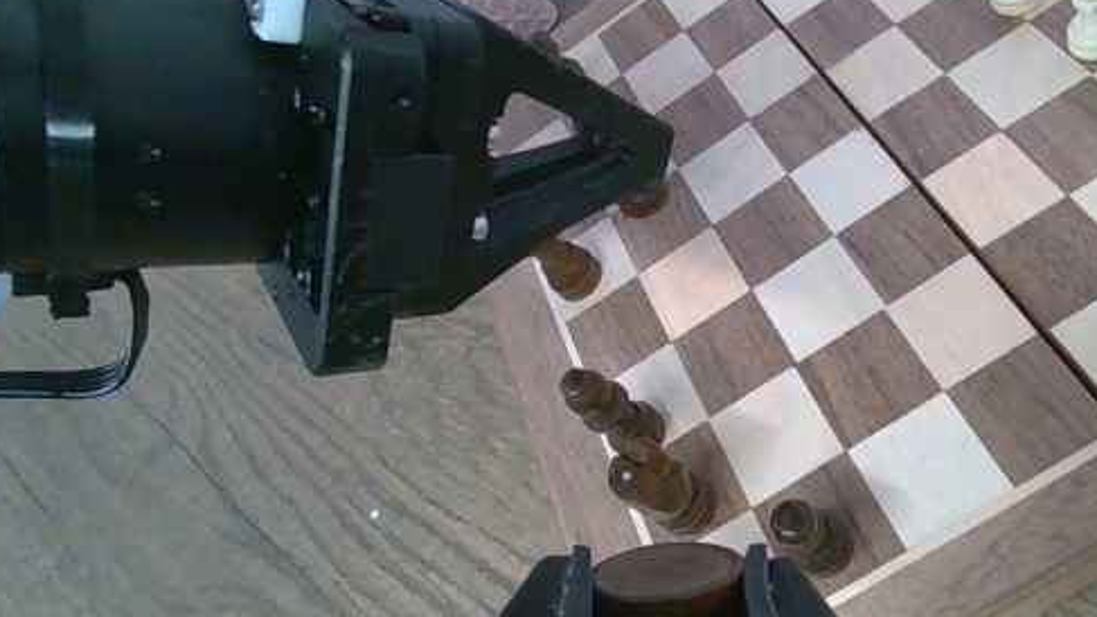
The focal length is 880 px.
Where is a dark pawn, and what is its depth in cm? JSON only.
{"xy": [807, 530], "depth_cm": 20.2}
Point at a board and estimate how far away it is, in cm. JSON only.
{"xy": [827, 354], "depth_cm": 25.0}
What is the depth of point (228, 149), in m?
0.155
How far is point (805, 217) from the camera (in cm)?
27.6
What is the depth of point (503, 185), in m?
0.223
